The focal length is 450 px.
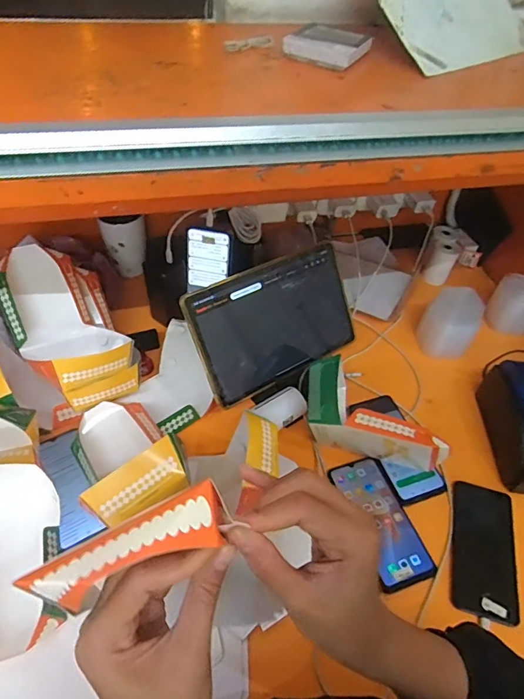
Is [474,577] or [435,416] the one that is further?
[435,416]

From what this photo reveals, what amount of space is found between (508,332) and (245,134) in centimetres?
69.7

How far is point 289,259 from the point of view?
653mm

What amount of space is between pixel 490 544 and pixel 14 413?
60.6 centimetres

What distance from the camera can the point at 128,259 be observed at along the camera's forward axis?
861 mm

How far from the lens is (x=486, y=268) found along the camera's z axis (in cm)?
95.6

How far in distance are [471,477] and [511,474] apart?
55mm

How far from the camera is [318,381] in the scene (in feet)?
2.012

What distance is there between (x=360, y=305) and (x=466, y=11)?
1.545 ft

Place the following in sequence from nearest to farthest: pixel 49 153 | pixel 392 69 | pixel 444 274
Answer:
1. pixel 49 153
2. pixel 392 69
3. pixel 444 274

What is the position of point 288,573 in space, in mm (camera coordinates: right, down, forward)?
(14, 121, 242)

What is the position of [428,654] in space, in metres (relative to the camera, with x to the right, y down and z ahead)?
(0.112, 0.204, 0.301)

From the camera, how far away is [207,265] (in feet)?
2.530

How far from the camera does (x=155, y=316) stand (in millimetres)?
811

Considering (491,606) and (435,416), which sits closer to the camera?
(491,606)

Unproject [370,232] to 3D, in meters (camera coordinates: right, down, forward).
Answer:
(0.241, -0.259, 0.999)

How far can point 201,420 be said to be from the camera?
0.684 metres

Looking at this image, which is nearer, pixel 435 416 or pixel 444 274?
pixel 435 416

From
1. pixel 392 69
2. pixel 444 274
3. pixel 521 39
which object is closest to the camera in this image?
pixel 392 69

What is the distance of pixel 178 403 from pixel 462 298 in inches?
19.53

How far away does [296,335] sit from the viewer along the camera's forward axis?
69.2cm

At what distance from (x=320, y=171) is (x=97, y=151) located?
196 mm

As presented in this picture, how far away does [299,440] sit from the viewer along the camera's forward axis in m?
0.668
